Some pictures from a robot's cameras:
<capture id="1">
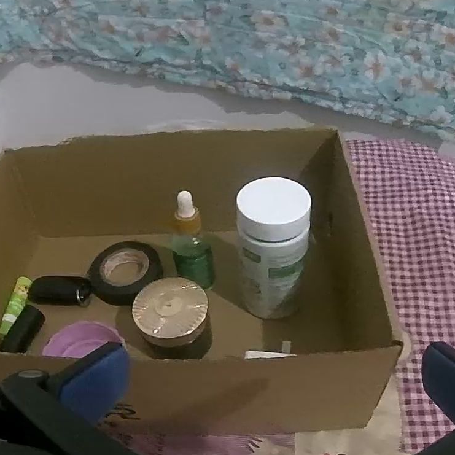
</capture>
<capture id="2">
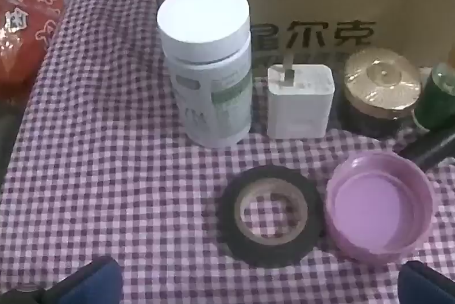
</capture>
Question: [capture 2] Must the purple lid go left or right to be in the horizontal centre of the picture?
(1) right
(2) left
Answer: 2

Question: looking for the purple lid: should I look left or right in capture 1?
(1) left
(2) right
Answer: 1

